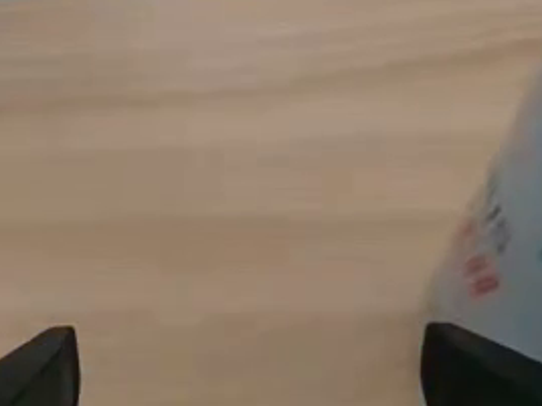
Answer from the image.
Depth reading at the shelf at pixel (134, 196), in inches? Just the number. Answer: 9.6
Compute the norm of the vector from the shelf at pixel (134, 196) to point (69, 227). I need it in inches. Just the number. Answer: 1.1
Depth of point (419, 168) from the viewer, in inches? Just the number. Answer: 9.6
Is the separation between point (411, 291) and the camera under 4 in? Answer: no
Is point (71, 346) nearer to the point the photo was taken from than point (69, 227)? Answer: yes
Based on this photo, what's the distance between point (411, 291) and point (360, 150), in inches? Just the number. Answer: 2.2
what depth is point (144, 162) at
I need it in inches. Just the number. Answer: 9.9
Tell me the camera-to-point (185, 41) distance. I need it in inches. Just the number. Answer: 10.7
